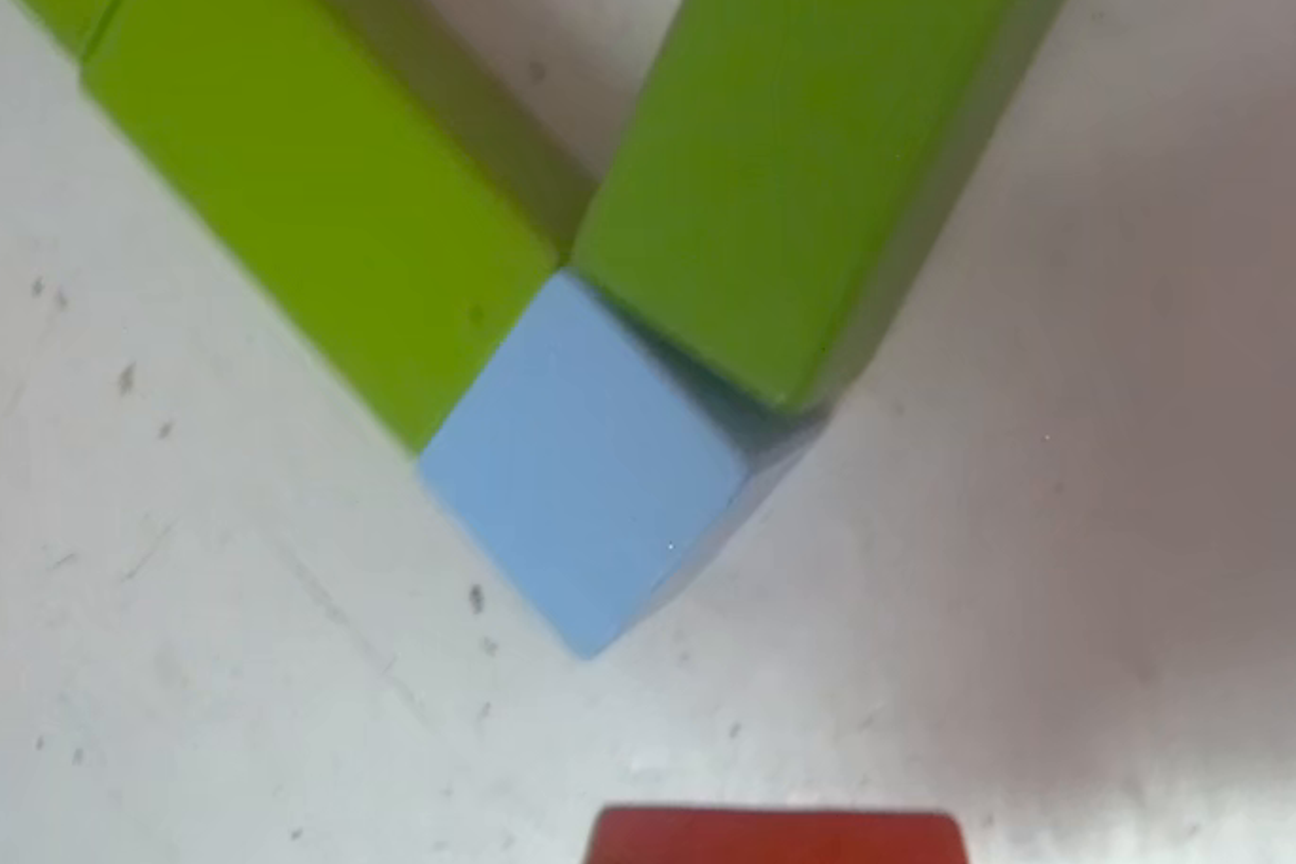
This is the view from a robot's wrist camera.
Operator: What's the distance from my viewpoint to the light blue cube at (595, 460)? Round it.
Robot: 14 centimeters
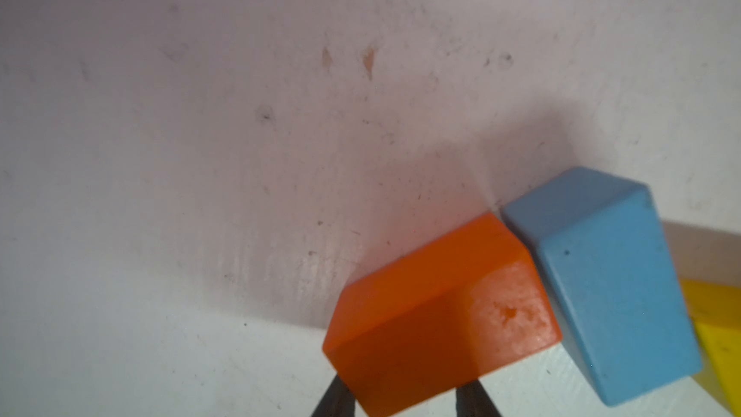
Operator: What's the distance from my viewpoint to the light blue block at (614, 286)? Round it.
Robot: 7 centimeters
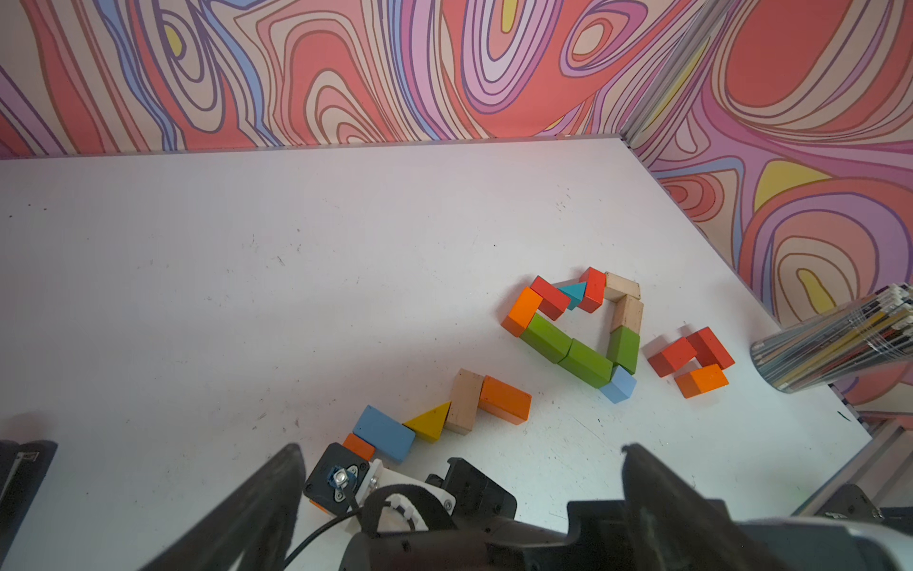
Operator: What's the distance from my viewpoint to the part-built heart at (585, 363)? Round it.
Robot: 42 centimeters
